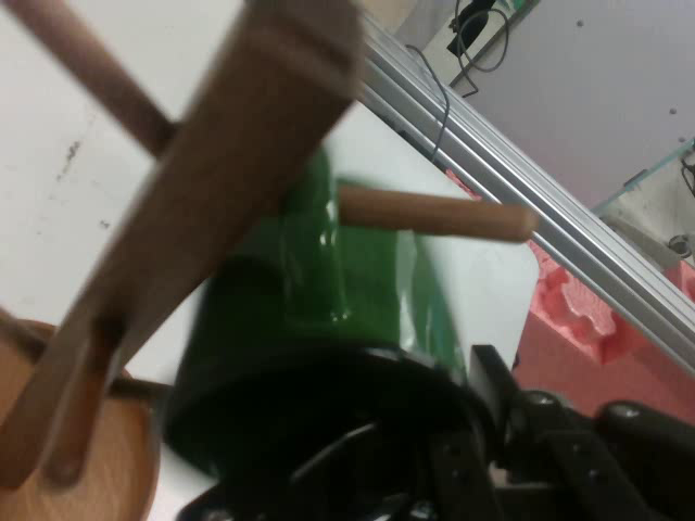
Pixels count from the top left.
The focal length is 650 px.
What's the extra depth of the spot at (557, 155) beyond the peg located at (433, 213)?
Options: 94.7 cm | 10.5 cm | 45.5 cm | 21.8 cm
94.7 cm
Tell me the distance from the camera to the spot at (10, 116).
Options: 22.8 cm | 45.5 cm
45.5 cm
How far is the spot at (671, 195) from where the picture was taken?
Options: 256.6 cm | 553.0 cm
256.6 cm
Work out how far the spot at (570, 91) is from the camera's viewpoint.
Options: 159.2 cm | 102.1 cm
102.1 cm
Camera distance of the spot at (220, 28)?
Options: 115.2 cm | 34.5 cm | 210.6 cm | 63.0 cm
63.0 cm
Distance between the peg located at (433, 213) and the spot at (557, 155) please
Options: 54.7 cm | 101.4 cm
101.4 cm
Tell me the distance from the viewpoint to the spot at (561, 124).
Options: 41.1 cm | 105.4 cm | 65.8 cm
105.4 cm
